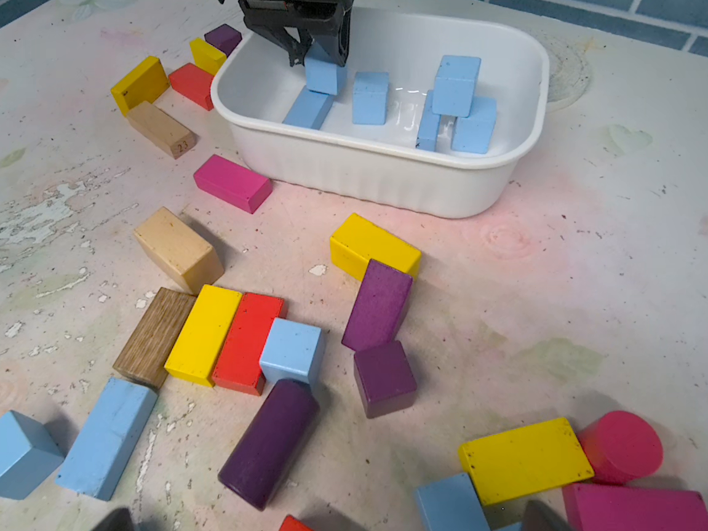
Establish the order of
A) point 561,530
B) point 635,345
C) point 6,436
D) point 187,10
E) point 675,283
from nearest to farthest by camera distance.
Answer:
1. point 561,530
2. point 6,436
3. point 635,345
4. point 675,283
5. point 187,10

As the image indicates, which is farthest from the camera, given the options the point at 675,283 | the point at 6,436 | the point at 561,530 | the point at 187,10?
the point at 187,10

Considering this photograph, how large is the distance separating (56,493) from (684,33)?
26.05 inches

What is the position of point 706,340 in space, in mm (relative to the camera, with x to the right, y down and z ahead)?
(220, 45, 280)

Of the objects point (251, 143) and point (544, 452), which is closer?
point (544, 452)

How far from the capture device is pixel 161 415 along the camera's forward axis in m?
0.24

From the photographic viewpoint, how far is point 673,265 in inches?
12.28

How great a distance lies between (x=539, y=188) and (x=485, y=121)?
66 millimetres

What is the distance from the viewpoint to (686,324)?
286 millimetres

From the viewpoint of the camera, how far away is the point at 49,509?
0.21 metres

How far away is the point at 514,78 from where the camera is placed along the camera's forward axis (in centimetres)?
36.5

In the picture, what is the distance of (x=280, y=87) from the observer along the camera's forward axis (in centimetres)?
41.4

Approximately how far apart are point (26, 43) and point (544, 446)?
0.67 metres

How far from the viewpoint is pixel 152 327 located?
262 mm

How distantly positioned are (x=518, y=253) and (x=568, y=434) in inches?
4.97

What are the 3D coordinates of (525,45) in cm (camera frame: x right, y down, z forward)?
(13.3, -16.2, 35.0)

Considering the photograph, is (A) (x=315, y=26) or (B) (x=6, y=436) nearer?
(B) (x=6, y=436)

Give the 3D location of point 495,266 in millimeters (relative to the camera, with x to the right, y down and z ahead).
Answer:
(100, 2, 309)

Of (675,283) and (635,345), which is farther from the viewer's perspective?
(675,283)

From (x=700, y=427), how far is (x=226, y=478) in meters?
0.27

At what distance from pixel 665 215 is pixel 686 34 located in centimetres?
24.9

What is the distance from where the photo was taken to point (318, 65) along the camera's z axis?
374mm

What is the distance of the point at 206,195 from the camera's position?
13.71 inches
